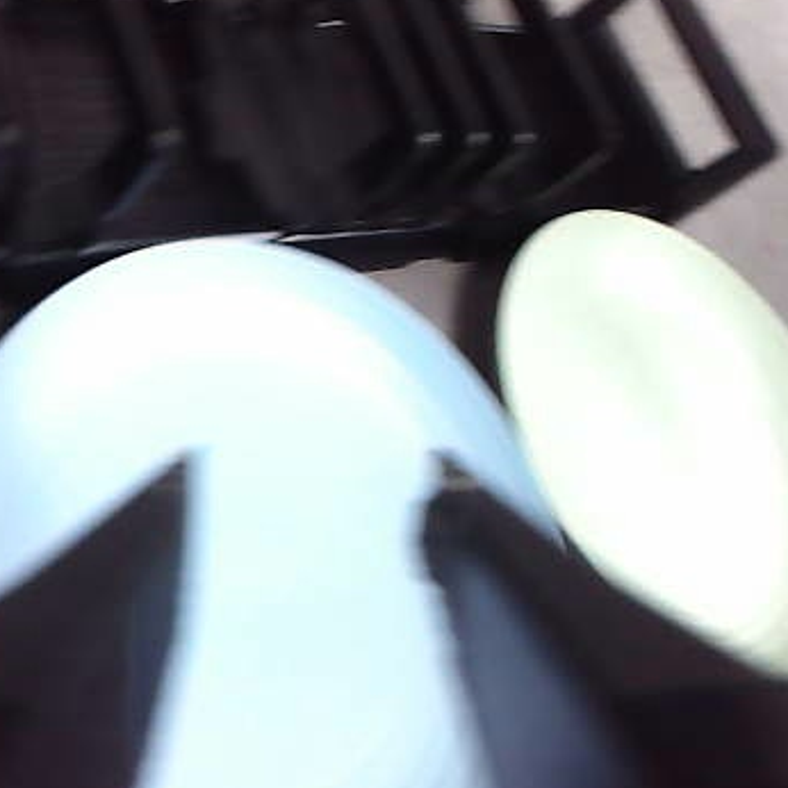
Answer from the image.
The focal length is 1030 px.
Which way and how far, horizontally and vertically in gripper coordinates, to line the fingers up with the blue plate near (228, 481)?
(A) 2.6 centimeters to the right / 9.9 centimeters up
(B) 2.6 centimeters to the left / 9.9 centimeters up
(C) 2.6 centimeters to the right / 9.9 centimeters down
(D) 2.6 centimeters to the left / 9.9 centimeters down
D
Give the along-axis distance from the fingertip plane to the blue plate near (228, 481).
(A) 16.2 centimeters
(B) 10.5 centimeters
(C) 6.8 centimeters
A
